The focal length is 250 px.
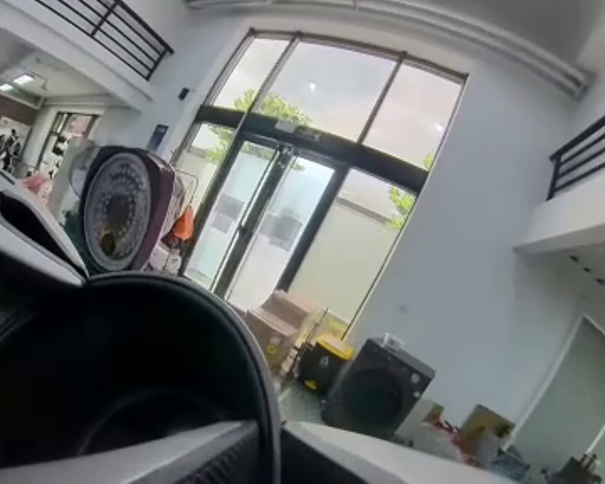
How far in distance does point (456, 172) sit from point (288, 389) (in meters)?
2.90

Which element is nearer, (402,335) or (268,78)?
(402,335)

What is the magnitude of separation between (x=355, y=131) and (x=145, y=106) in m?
3.56

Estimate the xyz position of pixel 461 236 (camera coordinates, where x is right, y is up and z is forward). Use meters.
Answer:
(1.678, 0.119, 2.530)

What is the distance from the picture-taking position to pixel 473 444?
6.321 feet

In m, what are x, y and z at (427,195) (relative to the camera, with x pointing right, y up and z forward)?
(1.360, 0.537, 2.712)

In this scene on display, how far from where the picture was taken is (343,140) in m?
3.27

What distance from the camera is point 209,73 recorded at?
3.70 metres

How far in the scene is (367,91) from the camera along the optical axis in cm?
335.5

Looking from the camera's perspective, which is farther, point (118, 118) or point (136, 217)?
point (118, 118)

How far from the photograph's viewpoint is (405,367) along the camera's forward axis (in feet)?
5.49

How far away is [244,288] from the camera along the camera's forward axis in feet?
10.79

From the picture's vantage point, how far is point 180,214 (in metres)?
3.34

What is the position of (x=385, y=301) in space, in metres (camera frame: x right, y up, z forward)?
(0.902, -0.613, 2.619)

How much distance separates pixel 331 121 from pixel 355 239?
1.63 meters

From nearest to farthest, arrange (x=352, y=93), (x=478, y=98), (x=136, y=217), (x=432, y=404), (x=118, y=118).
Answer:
(x=136, y=217)
(x=432, y=404)
(x=478, y=98)
(x=352, y=93)
(x=118, y=118)

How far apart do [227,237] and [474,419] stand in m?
3.79

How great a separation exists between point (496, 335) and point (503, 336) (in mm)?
84

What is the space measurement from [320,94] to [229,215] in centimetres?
213.6

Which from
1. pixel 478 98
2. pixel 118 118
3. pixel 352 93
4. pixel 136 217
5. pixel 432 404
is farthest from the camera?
pixel 118 118

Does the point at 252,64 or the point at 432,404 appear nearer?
the point at 432,404

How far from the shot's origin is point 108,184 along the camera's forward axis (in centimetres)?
44.0

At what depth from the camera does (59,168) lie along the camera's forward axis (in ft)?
11.97
